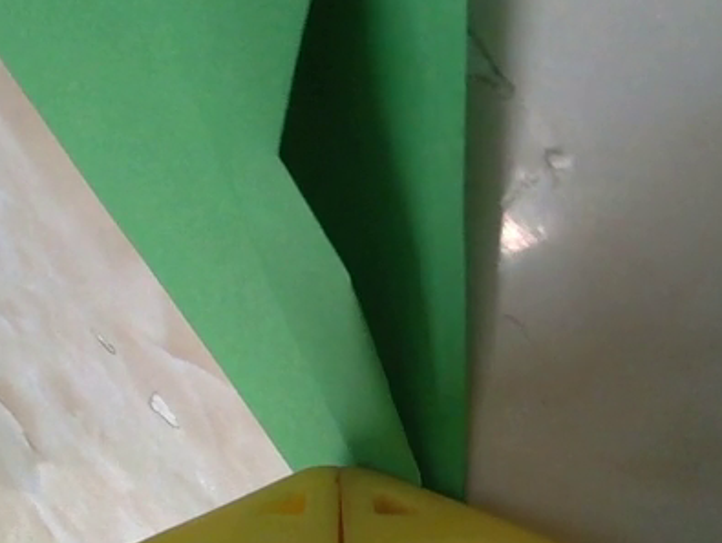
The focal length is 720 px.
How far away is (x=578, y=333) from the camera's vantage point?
0.224 ft

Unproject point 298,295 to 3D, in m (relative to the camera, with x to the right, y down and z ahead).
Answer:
(-0.007, 0.003, 0.084)

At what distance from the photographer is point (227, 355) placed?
0.101 m

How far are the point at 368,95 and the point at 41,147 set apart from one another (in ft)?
0.229

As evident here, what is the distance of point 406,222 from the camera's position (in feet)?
0.237

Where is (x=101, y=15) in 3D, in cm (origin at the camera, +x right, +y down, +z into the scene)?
(-3.4, -3.3, 9.1)

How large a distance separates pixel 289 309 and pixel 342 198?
0.017m

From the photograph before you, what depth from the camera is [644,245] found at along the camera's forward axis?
62 mm

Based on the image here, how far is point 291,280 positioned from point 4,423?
11.5 cm

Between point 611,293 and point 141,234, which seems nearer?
point 611,293

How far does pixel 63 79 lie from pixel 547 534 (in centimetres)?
8.8

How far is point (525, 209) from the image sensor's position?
6.7 cm

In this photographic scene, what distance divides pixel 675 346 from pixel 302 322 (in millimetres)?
40

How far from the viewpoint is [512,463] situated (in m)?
0.079

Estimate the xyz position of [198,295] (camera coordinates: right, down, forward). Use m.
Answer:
(-0.023, 0.003, 0.101)

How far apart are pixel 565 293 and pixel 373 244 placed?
2.0 cm

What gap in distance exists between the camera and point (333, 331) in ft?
0.270

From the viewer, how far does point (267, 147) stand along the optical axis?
7.7 cm

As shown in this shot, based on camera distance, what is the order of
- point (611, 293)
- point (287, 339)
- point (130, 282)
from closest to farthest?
point (611, 293), point (287, 339), point (130, 282)

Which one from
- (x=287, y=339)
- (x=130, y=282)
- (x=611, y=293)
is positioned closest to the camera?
(x=611, y=293)

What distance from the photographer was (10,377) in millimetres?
153

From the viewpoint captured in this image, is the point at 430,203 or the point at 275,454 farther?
the point at 275,454

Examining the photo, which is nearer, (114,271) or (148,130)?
(148,130)
